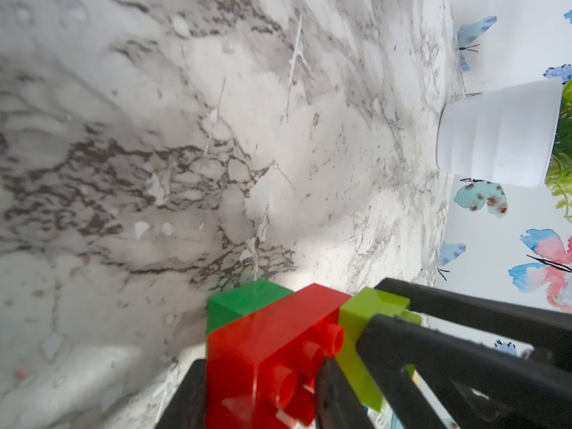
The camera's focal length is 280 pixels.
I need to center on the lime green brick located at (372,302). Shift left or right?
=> right
